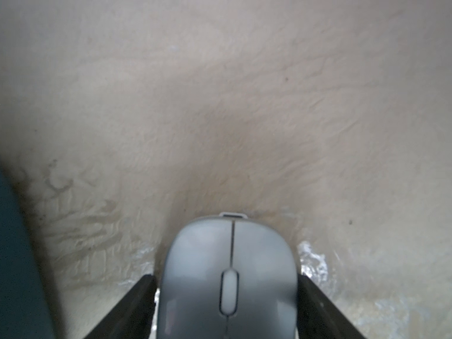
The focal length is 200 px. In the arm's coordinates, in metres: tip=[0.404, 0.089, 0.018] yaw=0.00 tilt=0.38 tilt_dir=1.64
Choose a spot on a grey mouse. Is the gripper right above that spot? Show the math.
Grey mouse: at (229, 294)
Where the gripper would land: (225, 288)
Gap right in the picture ≈ 0.002 m
Gap up in the picture ≈ 0.010 m (measured in the arm's xy plane; from this camera angle, the point appears below the landing spot)
Picture right, in the arm's axes = (cos(yaw), sin(yaw)) = (cos(0.00), sin(0.00)) = (1.000, 0.000)
Picture up, in the arm's axes = (-sin(yaw), cos(yaw)) = (0.000, 1.000)
Move = gap right * picture right + gap up * picture up = 0.002 * (1.000, 0.000) + 0.010 * (0.000, 1.000) = (0.002, 0.010) m
Target = tip + move = (0.404, 0.089) + (0.002, 0.010) = (0.406, 0.099) m
Length of the move = sqrt(0.002^2 + 0.010^2) = 0.010 m
Lined up (within 0.02 m)? 0.010 < 0.02, so yes
